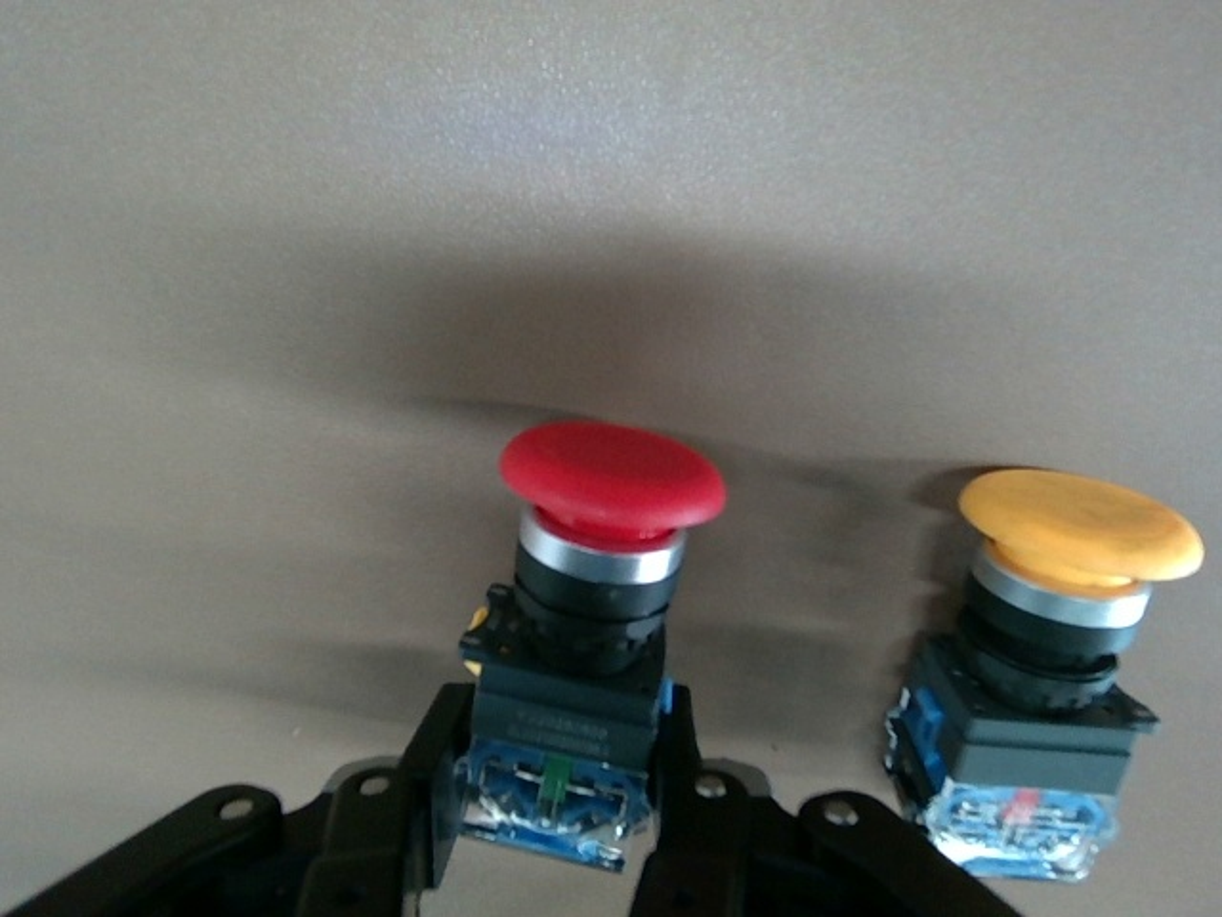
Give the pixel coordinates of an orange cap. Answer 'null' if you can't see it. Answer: (1075, 526)
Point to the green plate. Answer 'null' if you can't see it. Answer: null
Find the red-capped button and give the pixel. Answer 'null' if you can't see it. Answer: (608, 474)
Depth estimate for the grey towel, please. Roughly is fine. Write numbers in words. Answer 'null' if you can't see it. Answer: null
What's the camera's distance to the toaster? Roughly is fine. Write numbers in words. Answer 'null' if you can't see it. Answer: null
